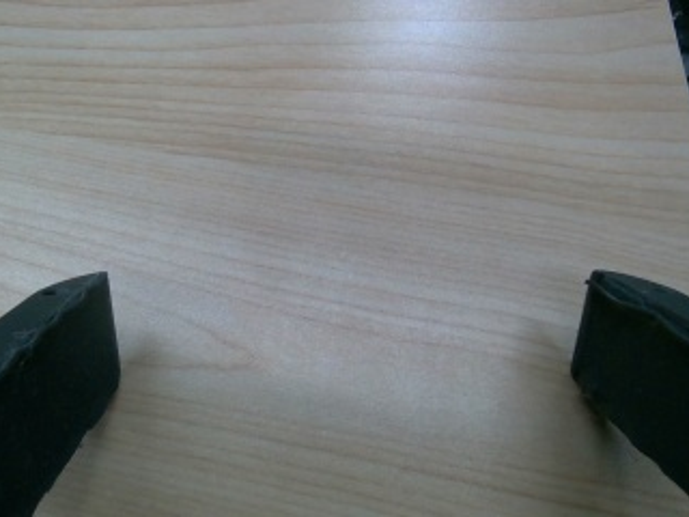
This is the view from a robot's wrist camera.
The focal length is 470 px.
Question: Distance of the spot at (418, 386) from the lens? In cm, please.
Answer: 9.6 cm

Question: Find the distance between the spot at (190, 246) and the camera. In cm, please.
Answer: 10.7 cm

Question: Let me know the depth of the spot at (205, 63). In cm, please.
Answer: 13.4 cm

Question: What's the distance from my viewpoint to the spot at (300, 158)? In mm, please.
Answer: 120 mm

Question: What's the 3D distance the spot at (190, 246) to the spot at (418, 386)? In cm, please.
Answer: 5.9 cm

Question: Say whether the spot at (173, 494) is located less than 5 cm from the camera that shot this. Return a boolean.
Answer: False

